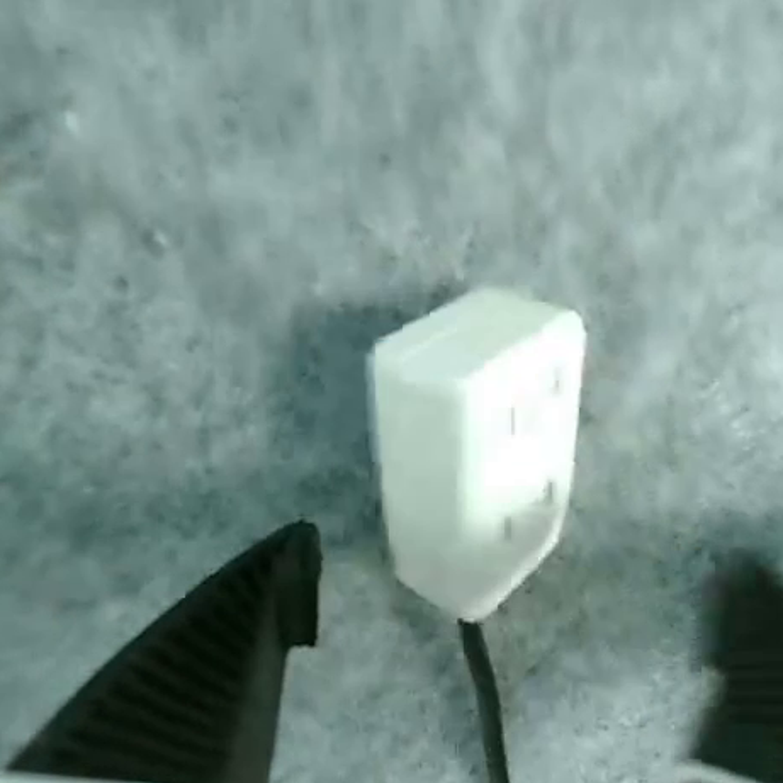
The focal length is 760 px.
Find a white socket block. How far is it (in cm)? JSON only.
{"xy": [474, 383], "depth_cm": 9.6}
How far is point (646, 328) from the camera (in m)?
0.142
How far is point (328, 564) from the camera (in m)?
0.143
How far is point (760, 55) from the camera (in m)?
0.122
